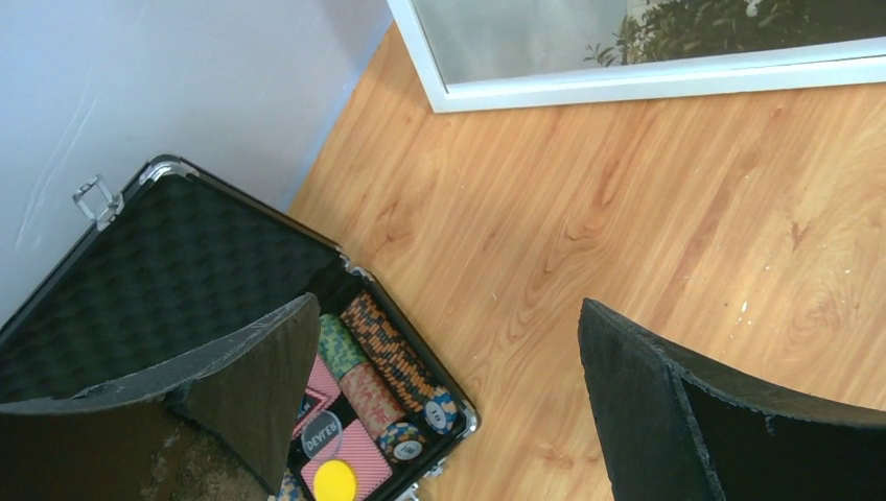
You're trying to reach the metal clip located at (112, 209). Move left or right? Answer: left
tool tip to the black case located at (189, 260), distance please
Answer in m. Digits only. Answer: 0.330
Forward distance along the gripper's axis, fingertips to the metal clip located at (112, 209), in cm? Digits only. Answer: 14.7
